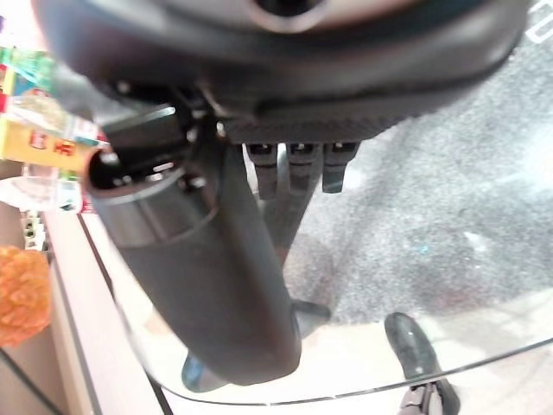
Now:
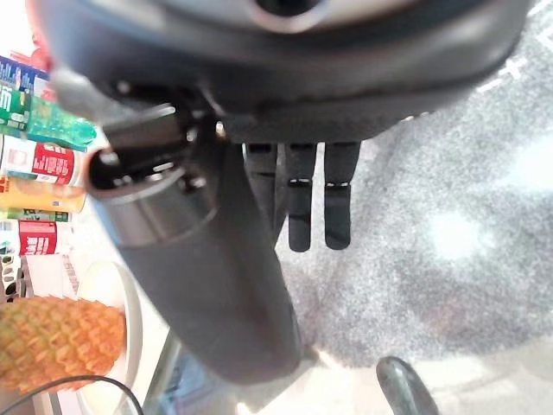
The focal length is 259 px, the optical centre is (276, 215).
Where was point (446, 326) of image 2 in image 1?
[448, 284]
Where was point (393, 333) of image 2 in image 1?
[400, 292]
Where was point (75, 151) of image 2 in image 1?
hidden
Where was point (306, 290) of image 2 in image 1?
[322, 258]
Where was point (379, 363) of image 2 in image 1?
[387, 318]
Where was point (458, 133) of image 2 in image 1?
[470, 116]
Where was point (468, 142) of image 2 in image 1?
[479, 123]
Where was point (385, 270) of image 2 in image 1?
[396, 238]
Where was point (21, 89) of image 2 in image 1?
hidden
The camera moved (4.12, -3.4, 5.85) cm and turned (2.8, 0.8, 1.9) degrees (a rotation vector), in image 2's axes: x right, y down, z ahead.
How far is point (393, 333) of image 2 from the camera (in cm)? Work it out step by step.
In image 1: (400, 292)
Lens distortion: small
With the camera's turn undone = (400, 292) rotated by (-2.8, -0.8, -1.9) degrees = (400, 301)
Disparity in y = 301 - 333 = -32 px
Pixels from centre = 301 - 215 = 86 px
Depth = (focal length × move down - pixels from centre × move ahead) / disparity = (259 × (-3.4) - 86 × 5.85) / (-32) = (-880.6 - 503.1) / (-32) = -1383.7 / (-32) = 43.2 cm
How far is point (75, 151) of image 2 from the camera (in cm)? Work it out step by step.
In image 1: hidden, so can't triangulate
Estimated depth ≈ 40.6 cm
